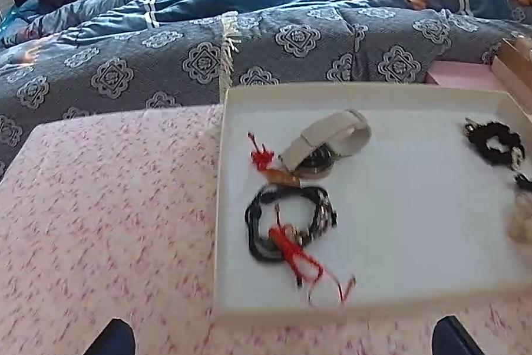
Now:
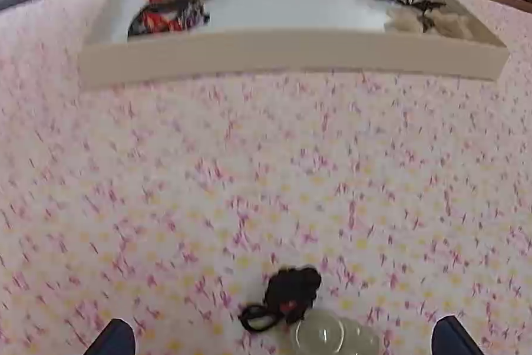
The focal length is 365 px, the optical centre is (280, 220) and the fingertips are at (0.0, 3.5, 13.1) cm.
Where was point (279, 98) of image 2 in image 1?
out of view
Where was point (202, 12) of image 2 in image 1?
[329, 210]
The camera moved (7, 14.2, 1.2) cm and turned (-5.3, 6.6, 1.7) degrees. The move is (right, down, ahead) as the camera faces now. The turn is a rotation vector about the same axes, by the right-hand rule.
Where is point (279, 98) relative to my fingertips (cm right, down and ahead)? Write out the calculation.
Match in image 1: out of view, so can't triangulate
Estimated depth ≈ 21.9 cm
Right of the camera ≈ 0.0 cm
Down from the camera ≈ -7.6 cm
Offset = (right, down, depth) − fingertips = (0.0, -7.6, 21.9) − (0.0, 3.5, 13.1) = (0.0, -11.1, 8.8) cm
Would closing now pinch that exact spot? no
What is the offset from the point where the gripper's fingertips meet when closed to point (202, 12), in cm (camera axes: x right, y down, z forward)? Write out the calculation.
Match in image 1: (329, 210)
Lens distortion: too large to triangulate
Estimated depth ≈ 26.5 cm
Right of the camera ≈ -6.5 cm
Down from the camera ≈ -17.4 cm
Offset = (right, down, depth) − fingertips = (-6.5, -17.4, 26.5) − (0.0, 3.5, 13.1) = (-6.5, -20.9, 13.4) cm
Would closing now pinch that exact spot? no
